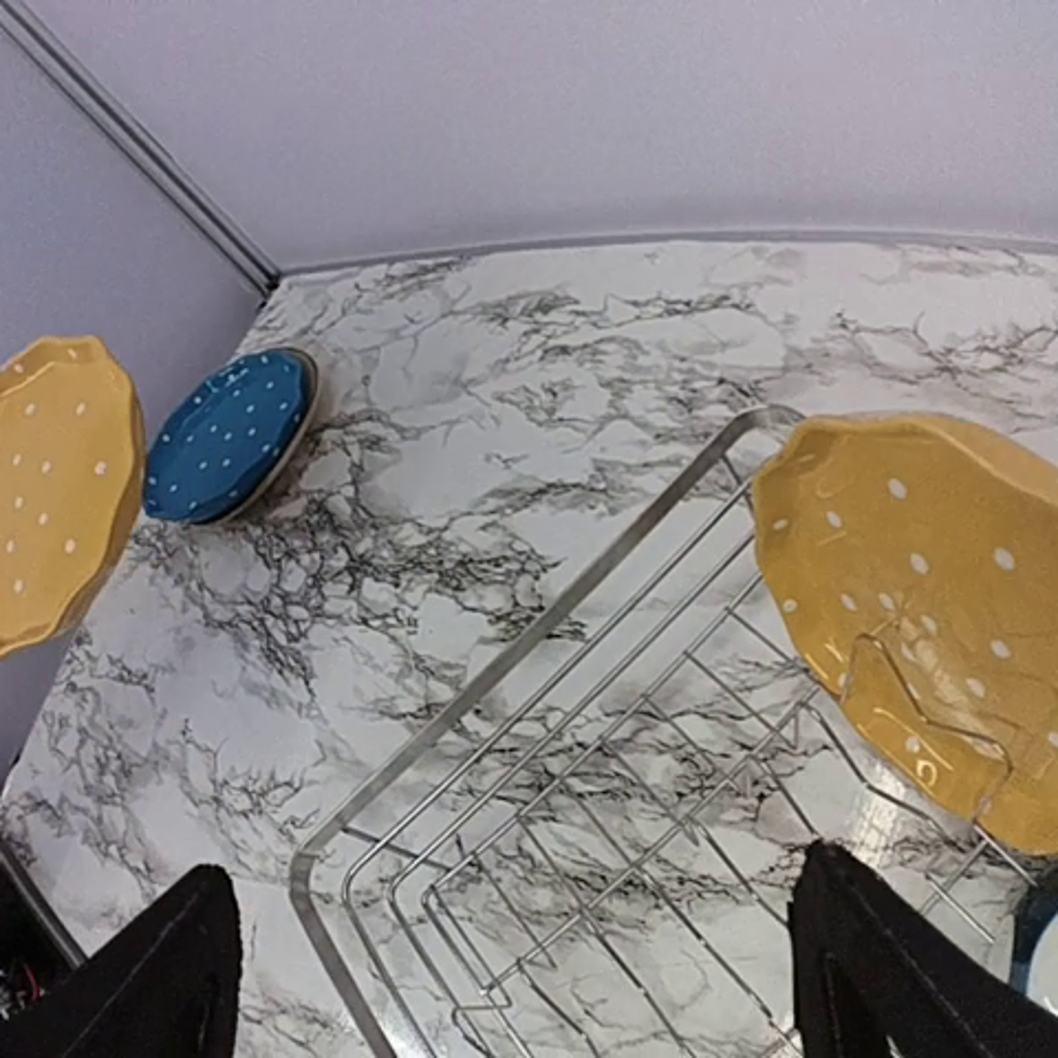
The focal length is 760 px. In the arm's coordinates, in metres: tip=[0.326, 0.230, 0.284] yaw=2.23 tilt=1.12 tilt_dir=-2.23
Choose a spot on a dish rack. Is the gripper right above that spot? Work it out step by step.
Dish rack: pixel (560, 876)
Spot straight below the gripper: (783, 939)
Offset right in the image ≈ -0.110 m
Offset up in the image ≈ 0.046 m
Image right, in the arm's axes = (cos(yaw), sin(yaw)) = (cos(2.23), sin(2.23)) = (-0.612, 0.790)
Image up, in the arm's axes = (-sin(yaw), cos(yaw)) = (-0.790, -0.612)
Move = offset right · image right + offset up · image up = -0.110 · (-0.612, 0.790) + 0.046 · (-0.790, -0.612) = (0.031, -0.115) m
Target = tip + move = (0.326, 0.230) + (0.031, -0.115) = (0.357, 0.115) m
Length of the move = √(0.031² + (-0.115)²) = 0.119 m
Lined up (within 0.02 m)? 0.119 ≥ 0.02, so no
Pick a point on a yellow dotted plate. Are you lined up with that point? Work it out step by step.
Yellow dotted plate: pixel (38, 479)
Spot straight below the gripper: (783, 939)
Offset right in the image ≈ -0.324 m
Offset up in the image ≈ 0.228 m
Image right, in the arm's axes = (cos(yaw), sin(yaw)) = (cos(2.23), sin(2.23)) = (-0.612, 0.790)
Image up, in the arm's axes = (-sin(yaw), cos(yaw)) = (-0.790, -0.612)
Move = offset right · image right + offset up · image up = -0.324 · (-0.612, 0.790) + 0.228 · (-0.790, -0.612) = (0.018, -0.395) m
Target = tip + move = (0.326, 0.230) + (0.018, -0.395) = (0.344, -0.165) m
Length of the move = √(0.018² + (-0.395)²) = 0.395 m
Lined up (within 0.02 m)? 0.395 ≥ 0.02, so no
